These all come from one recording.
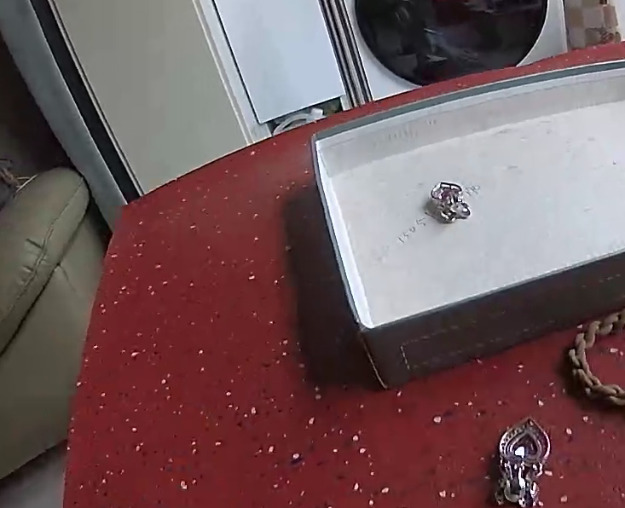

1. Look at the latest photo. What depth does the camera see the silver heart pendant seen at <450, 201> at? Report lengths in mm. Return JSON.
{"result_mm": 286}
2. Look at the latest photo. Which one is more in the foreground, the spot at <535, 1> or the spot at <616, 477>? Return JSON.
{"result": "spot at <616, 477>"}
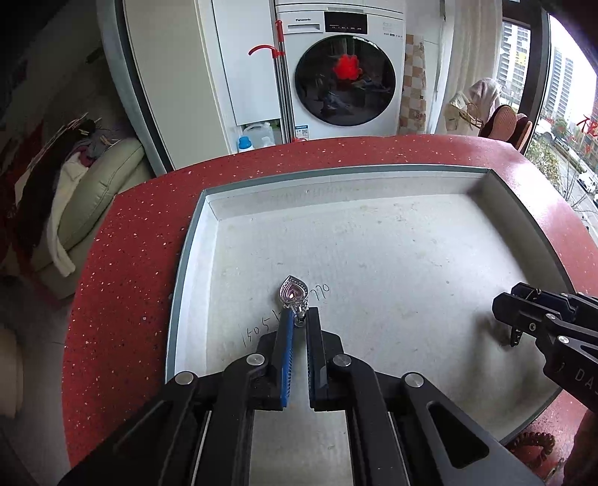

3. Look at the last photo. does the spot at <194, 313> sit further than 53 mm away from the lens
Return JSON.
{"result": true}
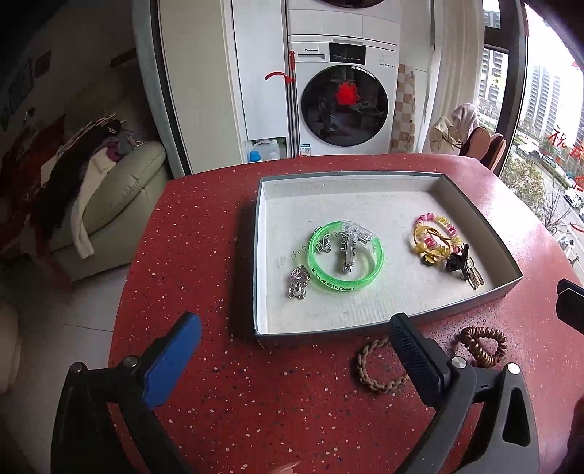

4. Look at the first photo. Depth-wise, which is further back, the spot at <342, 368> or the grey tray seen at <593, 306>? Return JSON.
{"result": "spot at <342, 368>"}
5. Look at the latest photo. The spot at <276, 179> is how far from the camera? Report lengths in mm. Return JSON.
{"result_mm": 289}
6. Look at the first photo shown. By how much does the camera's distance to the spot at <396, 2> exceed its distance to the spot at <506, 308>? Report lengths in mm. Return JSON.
{"result_mm": 998}
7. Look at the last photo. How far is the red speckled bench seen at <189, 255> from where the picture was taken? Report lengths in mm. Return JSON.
{"result_mm": 251}
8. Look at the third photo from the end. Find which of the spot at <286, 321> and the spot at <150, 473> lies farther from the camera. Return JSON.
{"result": "spot at <286, 321>"}
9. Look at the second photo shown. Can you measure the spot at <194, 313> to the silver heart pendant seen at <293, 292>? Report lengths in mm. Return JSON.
{"result_mm": 64}
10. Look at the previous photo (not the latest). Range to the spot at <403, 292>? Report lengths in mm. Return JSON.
{"result_mm": 140}
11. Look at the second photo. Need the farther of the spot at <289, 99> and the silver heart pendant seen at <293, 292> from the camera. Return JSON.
{"result": "spot at <289, 99>"}
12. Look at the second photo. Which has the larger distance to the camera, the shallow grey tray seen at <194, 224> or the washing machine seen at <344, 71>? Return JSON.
{"result": "washing machine"}
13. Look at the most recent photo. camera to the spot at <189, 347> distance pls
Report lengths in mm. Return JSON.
{"result_mm": 90}
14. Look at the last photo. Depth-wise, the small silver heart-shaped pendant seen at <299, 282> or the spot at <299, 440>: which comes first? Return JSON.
{"result": "spot at <299, 440>"}
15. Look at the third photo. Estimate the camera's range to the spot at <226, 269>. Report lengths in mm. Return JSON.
{"result_mm": 234}
